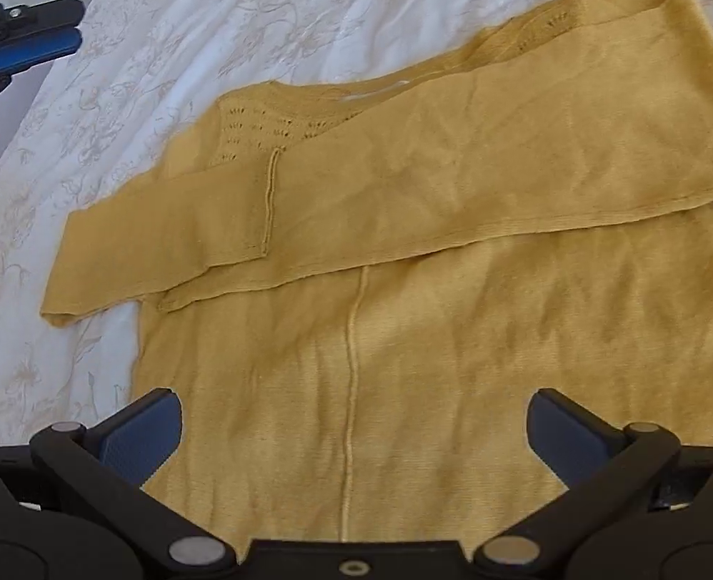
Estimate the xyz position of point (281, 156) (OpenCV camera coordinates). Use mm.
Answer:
(-54, -95, 374)

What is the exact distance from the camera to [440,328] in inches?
10.38

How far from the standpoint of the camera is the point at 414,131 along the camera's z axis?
31.1 centimetres

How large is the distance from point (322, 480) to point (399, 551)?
217mm

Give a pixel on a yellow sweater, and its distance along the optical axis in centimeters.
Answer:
[459, 259], 26.8 centimeters

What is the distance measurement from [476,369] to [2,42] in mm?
277

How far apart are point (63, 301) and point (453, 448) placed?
409 mm

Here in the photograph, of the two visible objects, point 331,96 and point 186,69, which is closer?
point 331,96

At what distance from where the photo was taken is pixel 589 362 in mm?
217

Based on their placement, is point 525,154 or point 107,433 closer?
point 107,433

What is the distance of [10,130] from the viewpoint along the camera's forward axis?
1.346m

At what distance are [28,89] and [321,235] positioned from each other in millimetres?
1596

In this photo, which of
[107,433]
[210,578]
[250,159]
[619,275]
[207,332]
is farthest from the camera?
[250,159]

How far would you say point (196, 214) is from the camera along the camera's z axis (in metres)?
0.406

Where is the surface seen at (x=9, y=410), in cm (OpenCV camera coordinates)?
(-35.7, 12.7, 45.7)

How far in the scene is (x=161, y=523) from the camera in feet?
0.206

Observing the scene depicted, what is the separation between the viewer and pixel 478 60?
315 millimetres

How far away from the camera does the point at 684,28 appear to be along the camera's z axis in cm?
24.0
